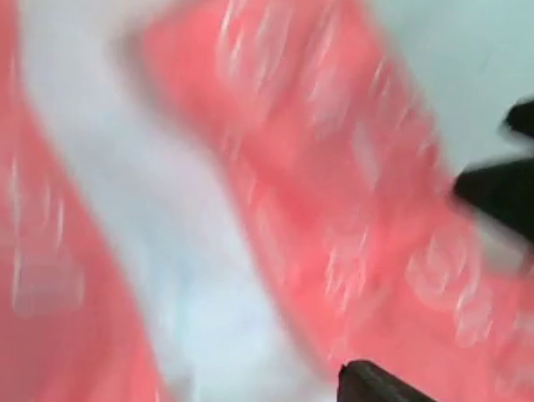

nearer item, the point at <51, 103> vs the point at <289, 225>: the point at <51, 103>
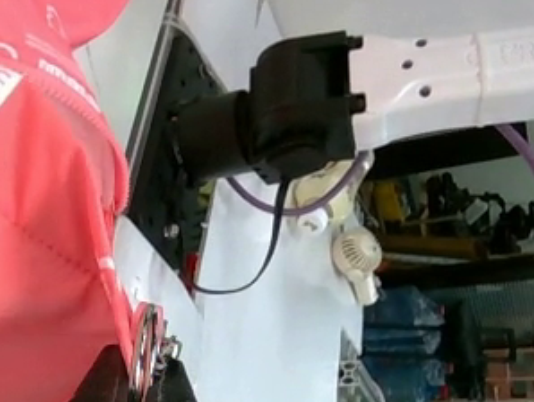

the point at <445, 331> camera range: 4007 mm
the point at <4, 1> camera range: 305 mm
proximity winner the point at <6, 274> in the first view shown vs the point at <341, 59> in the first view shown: the point at <6, 274> in the first view shown
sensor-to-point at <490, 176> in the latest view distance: 5232 mm
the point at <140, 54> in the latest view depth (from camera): 547 mm
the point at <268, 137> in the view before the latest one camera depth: 360 mm
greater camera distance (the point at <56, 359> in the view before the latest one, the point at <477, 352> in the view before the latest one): the point at <477, 352> in the view before the latest one
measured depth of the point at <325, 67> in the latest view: 491 mm
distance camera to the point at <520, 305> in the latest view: 4301 mm
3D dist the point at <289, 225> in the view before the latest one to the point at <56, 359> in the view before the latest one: 151 mm
